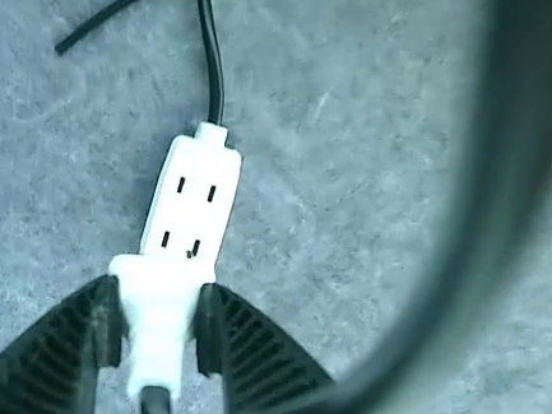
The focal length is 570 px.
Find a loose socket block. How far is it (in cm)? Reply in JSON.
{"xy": [194, 199], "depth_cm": 21.4}
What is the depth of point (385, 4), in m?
0.231
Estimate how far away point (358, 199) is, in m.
0.238
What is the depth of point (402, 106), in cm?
23.6
